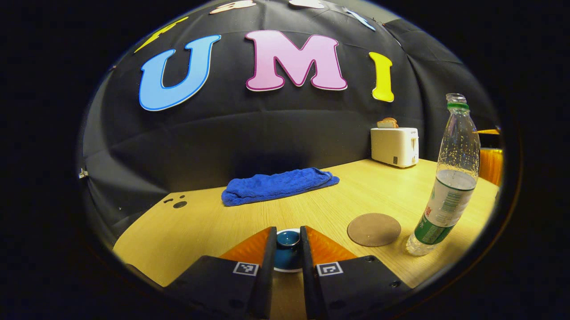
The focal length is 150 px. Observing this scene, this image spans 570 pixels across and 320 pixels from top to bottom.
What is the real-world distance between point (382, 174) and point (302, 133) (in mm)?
319

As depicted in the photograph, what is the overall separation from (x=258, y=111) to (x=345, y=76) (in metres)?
0.352

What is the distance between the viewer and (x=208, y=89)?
327mm

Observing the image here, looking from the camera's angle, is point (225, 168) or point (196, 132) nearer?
point (196, 132)

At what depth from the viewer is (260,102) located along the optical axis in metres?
0.389

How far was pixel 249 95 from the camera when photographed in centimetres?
37.2

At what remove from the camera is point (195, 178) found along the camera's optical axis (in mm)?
456

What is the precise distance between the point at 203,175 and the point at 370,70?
82.9cm

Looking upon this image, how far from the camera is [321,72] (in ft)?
1.238

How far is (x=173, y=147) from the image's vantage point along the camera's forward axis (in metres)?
0.374

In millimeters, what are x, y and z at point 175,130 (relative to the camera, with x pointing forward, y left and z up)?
(350, 357, 119)

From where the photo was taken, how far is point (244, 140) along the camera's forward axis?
0.432 m

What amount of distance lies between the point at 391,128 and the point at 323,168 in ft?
1.105

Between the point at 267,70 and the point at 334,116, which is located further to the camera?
the point at 334,116

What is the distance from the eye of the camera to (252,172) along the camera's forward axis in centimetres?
49.5

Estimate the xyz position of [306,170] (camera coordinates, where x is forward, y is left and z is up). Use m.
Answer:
(0.486, -0.074, -0.030)

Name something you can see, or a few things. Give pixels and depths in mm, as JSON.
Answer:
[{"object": "coaster", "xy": [373, 229], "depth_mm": 174}, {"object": "teacup", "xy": [285, 262], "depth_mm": 96}]

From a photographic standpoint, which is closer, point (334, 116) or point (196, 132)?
point (196, 132)
